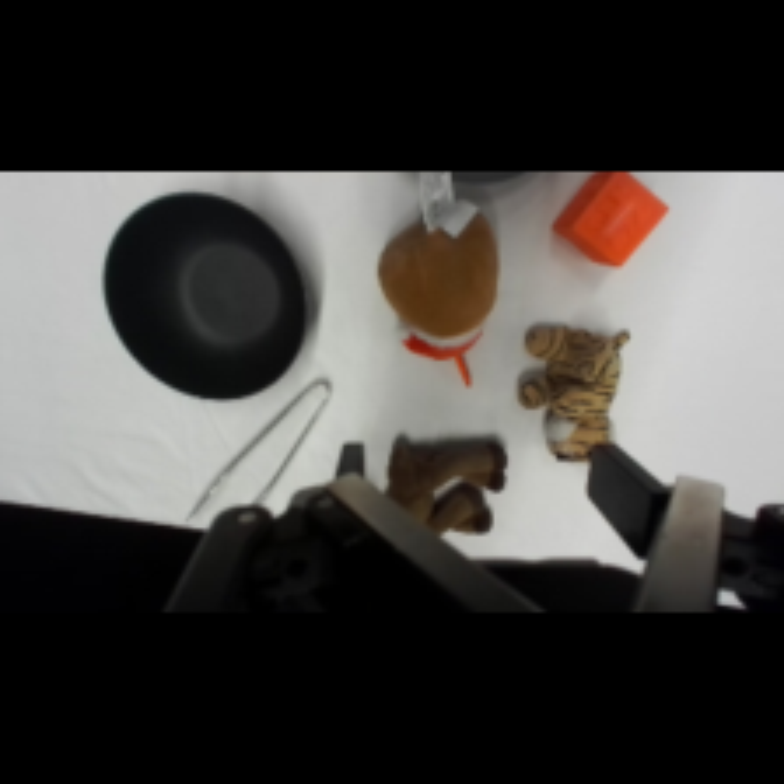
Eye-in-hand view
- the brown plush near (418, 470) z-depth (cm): 43.3
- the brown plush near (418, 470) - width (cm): 12.1
